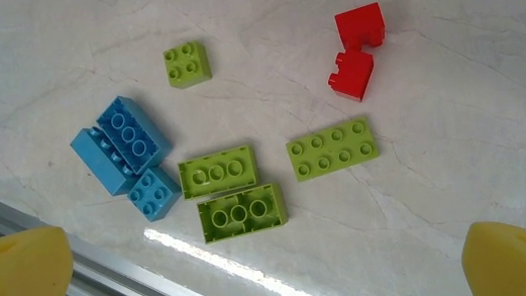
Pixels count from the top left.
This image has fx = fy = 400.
Which side of the small lime brick at pixel <186, 60> is the inner side, facing the red lego at pixel <360, 26>, in the image, left or right?
A) right
B) left

A)

To find the lime green brick at pixel <342, 145> in a copy of this photo rotated 180 degrees, should you look on the right or left?
A) right
B) left

B)

Treating the picture as a map oriented with south at the top, which is further south: the lime green brick at pixel <342, 145> or the red lego at pixel <360, 26>?
A) the red lego
B) the lime green brick

A)

Which edge of the photo, left or right, is the lime green brick at pixel <342, 145> nearer to?
A) right
B) left

A)

